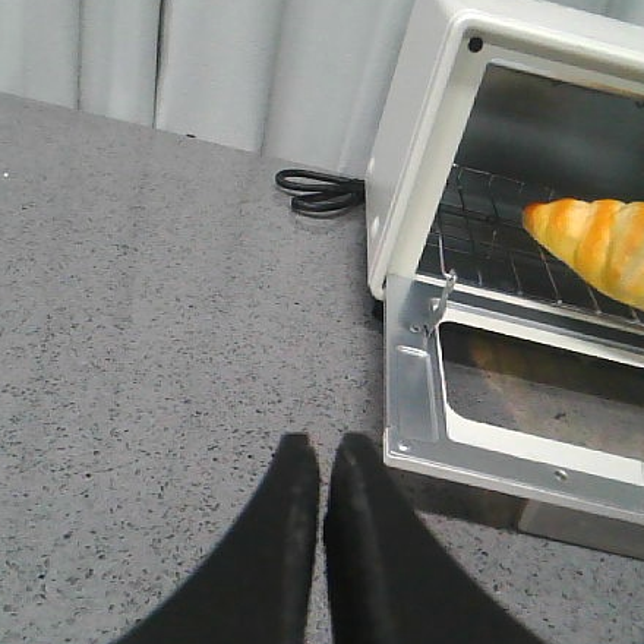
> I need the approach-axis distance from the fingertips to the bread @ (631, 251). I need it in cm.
28.8
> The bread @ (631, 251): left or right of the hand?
right
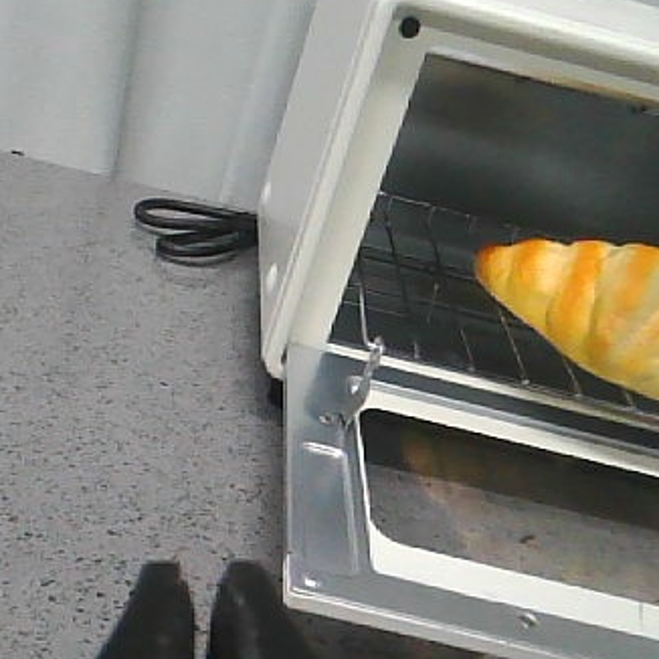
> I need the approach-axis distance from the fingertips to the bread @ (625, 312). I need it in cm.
28.8
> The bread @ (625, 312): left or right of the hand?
right
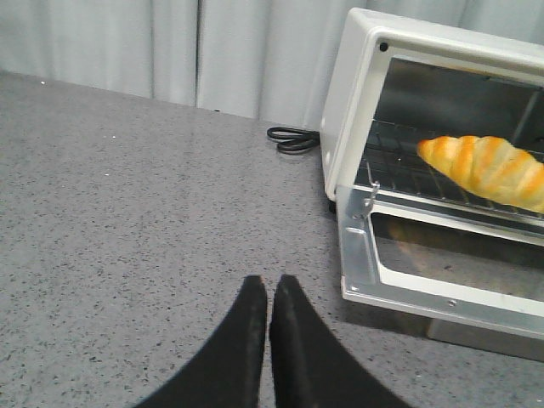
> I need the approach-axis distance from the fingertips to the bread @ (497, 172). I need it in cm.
26.8
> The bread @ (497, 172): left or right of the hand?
right
